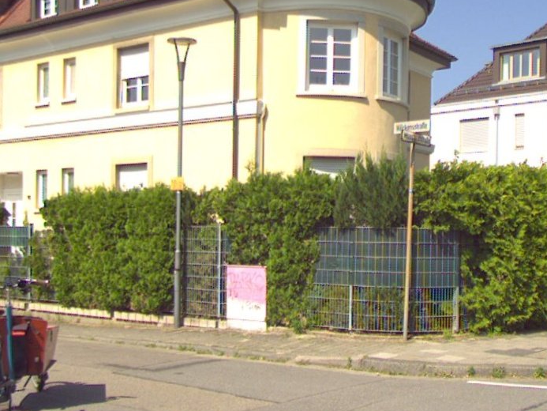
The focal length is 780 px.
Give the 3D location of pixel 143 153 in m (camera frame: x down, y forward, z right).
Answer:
(-1.29, 20.80, -3.43)

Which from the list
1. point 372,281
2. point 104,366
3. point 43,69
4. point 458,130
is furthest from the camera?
point 458,130

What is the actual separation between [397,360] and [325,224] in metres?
2.82

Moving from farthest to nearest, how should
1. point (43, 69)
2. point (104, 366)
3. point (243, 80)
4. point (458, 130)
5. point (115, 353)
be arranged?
point (458, 130)
point (43, 69)
point (243, 80)
point (115, 353)
point (104, 366)

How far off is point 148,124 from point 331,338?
1132 cm

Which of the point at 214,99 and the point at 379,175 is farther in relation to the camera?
the point at 214,99

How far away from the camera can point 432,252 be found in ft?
36.1

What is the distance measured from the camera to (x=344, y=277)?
11221 mm

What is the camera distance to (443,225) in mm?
10918

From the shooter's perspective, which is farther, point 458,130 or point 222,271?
point 458,130

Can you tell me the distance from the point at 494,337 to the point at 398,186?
2.40 metres

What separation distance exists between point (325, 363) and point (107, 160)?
13455 millimetres

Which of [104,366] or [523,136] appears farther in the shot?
[523,136]

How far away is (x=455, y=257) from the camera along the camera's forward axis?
11.1m

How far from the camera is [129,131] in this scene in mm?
21242

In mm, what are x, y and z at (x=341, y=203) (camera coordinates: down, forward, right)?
(-26, 11131, 968)

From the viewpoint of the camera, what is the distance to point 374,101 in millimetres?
18762

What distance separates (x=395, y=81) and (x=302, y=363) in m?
11.8

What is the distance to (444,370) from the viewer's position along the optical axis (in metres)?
8.84

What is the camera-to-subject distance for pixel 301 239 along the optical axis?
461 inches

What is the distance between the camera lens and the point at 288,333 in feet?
37.3

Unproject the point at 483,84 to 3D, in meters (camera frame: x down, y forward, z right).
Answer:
(-5.99, 40.70, 10.84)

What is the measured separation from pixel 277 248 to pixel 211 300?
5.62 feet
